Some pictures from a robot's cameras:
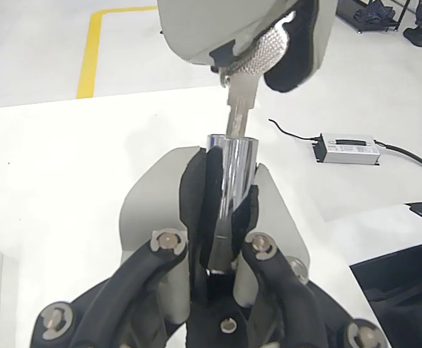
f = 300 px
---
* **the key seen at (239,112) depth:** 4.3 in
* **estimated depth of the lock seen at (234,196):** 4.2 in
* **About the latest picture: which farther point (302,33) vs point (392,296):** point (392,296)
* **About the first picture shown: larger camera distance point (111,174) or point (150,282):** point (111,174)
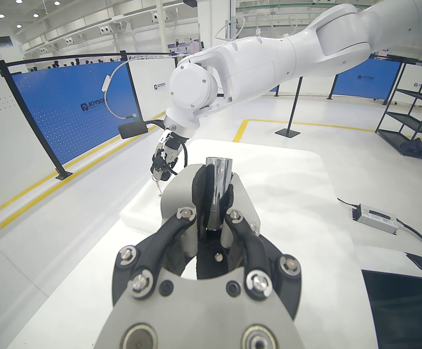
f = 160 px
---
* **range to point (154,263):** 2.7 in
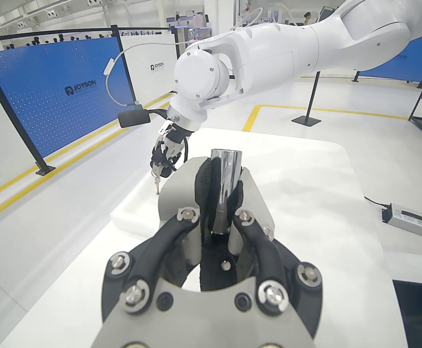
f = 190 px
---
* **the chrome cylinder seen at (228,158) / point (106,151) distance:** 89.2 in
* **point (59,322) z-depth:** 10.8 in
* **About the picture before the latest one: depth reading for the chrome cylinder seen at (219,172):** 4.5 in
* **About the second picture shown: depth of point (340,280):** 11.6 in
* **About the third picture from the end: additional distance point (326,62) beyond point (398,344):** 59.2 in
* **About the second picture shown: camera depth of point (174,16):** 175.8 in
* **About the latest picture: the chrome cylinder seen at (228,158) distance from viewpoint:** 4.4 in
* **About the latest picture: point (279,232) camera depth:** 16.2 in
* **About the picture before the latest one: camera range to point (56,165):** 67.6 in
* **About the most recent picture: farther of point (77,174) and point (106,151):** point (106,151)
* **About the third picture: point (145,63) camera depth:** 109.4 in
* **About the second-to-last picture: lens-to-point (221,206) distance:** 4.5 in
